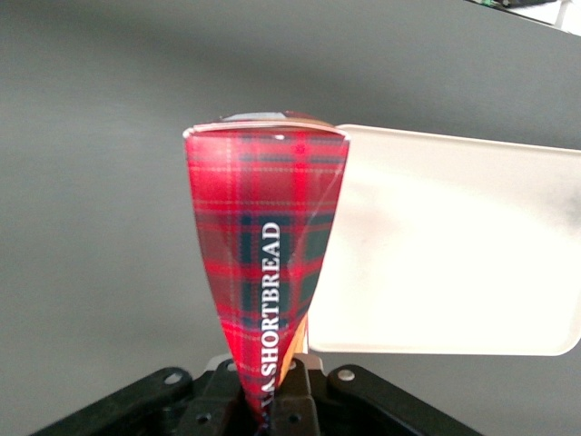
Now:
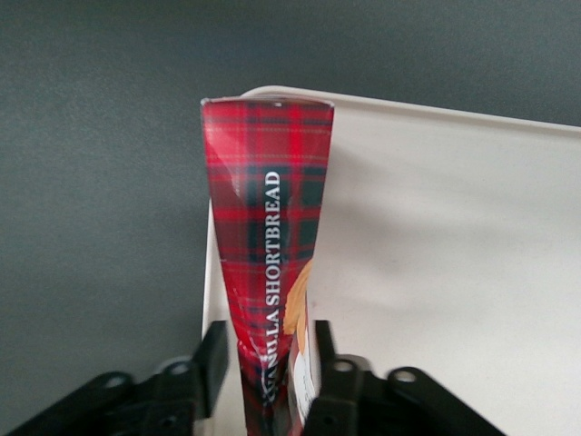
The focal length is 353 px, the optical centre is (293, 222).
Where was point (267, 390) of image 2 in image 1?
moved
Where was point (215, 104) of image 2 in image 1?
moved
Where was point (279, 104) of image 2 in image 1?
moved
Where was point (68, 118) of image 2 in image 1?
hidden
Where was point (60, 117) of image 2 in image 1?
hidden
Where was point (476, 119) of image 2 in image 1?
[455, 139]
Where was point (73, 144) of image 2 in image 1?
hidden
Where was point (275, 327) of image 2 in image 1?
moved
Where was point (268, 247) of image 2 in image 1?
moved
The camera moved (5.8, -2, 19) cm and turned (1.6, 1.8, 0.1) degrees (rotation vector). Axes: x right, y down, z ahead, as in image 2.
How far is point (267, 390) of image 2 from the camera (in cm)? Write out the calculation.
Match in image 1: it moved, so can't triangulate
Depth by eye ~ 11.1 cm
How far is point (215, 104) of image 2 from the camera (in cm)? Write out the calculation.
Match in image 1: it moved, so can't triangulate
Depth by eye ~ 9.5 cm
